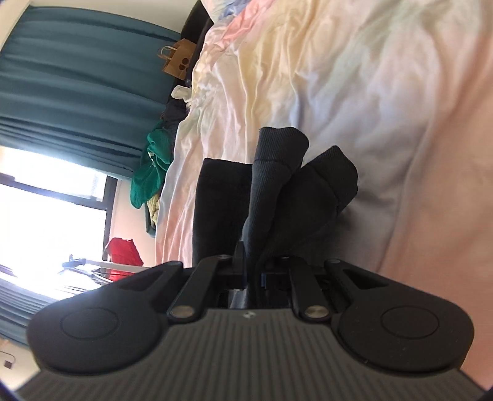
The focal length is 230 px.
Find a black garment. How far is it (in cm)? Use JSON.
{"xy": [291, 204], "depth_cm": 11.0}
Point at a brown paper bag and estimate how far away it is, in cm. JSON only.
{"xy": [177, 56], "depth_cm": 134.3}
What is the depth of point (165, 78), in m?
1.584
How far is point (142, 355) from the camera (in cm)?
3.8
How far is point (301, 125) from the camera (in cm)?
25.9
